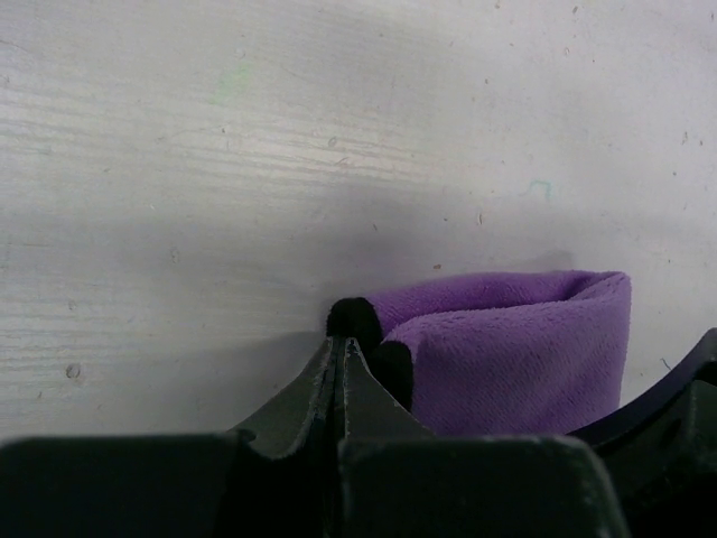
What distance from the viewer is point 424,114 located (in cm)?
17.2

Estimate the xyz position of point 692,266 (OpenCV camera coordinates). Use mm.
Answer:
(193, -4, 254)

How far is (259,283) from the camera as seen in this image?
6.05 inches

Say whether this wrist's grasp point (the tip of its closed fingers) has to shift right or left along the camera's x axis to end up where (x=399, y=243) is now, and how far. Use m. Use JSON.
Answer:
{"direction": "right", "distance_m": 0.022}

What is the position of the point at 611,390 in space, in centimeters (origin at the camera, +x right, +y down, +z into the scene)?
(11.0, 5.3, 19.5)

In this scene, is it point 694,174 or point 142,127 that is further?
point 694,174

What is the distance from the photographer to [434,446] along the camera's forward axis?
0.033 meters

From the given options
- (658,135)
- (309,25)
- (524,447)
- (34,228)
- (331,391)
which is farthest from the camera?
(658,135)

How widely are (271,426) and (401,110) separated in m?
0.130

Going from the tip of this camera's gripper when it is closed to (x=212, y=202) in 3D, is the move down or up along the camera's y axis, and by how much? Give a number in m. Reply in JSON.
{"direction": "up", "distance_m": 0.048}

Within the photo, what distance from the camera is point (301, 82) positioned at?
15.1 centimetres

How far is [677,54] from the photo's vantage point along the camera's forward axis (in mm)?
226

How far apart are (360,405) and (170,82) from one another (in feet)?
0.375

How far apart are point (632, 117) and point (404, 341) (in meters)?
0.174

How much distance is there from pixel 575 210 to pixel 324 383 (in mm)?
165

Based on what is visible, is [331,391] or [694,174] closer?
[331,391]

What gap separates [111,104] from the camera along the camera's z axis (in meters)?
0.129

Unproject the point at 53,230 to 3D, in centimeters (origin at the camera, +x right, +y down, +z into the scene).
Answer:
(-9.2, -1.2, 12.7)

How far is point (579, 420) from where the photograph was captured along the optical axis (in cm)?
19.1

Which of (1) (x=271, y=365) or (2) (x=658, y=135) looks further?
(2) (x=658, y=135)

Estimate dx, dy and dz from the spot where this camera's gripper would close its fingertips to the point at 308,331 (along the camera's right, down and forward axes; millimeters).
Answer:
(-13, -3, 15)

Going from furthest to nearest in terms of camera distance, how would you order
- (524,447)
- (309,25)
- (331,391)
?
(309,25)
(331,391)
(524,447)

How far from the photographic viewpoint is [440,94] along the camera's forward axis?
173mm

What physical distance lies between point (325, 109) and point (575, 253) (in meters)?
0.140

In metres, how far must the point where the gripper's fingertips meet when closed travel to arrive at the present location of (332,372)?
0.037

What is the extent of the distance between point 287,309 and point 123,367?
5.6 centimetres

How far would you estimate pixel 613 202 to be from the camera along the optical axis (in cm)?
22.1
